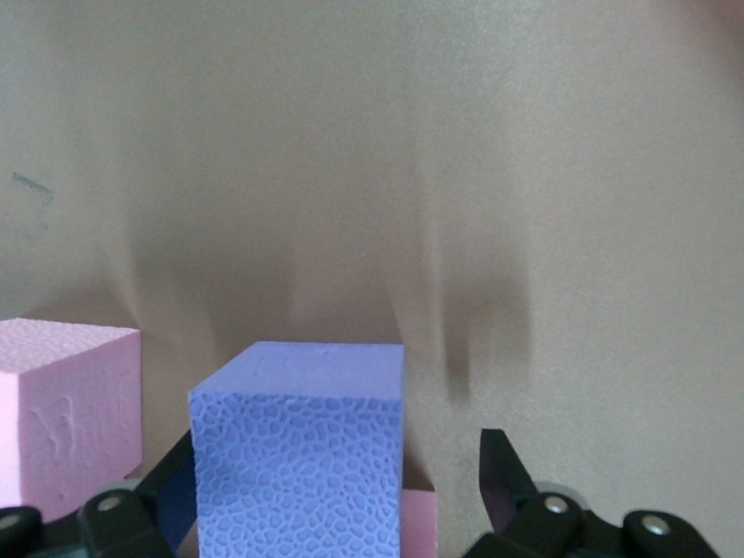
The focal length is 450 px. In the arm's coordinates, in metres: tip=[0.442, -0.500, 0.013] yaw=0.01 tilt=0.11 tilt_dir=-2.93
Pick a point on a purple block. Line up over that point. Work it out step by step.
Purple block: pixel (298, 421)
Spot straight below the gripper: (347, 454)
Gap right in the image ≈ -0.007 m
Gap up in the image ≈ 0.030 m
Image right, in the arm's axes = (cos(yaw), sin(yaw)) = (cos(0.01), sin(0.01)) = (1.000, 0.010)
Image up, in the arm's axes = (-sin(yaw), cos(yaw)) = (-0.010, 1.000)
Move = gap right · image right + gap up · image up = -0.007 · (1.000, 0.010) + 0.030 · (-0.010, 1.000) = (-0.007, 0.030) m
Goal = tip + move = (0.442, -0.500) + (-0.007, 0.030) = (0.435, -0.470) m
Length of the move = √((-0.007)² + 0.030²) = 0.031 m
Lined up already (within 0.02 m)? 0.031 ≥ 0.02, so no
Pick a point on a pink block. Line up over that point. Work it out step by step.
Pink block: pixel (71, 401)
Spot straight below the gripper: (347, 454)
Gap right in the image ≈ -0.095 m
Gap up in the image ≈ 0.024 m
Image right, in the arm's axes = (cos(yaw), sin(yaw)) = (cos(0.01), sin(0.01)) = (1.000, 0.010)
Image up, in the arm's axes = (-sin(yaw), cos(yaw)) = (-0.010, 1.000)
Move = gap right · image right + gap up · image up = -0.095 · (1.000, 0.010) + 0.024 · (-0.010, 1.000) = (-0.095, 0.023) m
Goal = tip + move = (0.442, -0.500) + (-0.095, 0.023) = (0.347, -0.477) m
Length of the move = √((-0.095)² + 0.023²) = 0.098 m
Lined up already (within 0.02 m)? 0.098 ≥ 0.02, so no
